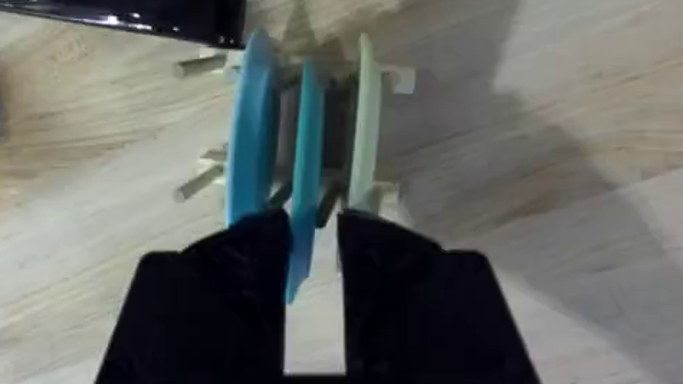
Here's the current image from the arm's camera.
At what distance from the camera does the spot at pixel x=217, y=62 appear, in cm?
30.8 centimetres
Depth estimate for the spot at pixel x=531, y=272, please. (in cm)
32.8 centimetres
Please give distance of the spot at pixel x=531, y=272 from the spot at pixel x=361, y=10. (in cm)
18.6 centimetres
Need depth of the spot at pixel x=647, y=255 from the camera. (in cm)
31.5 centimetres
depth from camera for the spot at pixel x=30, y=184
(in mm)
366 millimetres
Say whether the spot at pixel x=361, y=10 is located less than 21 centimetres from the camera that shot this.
no
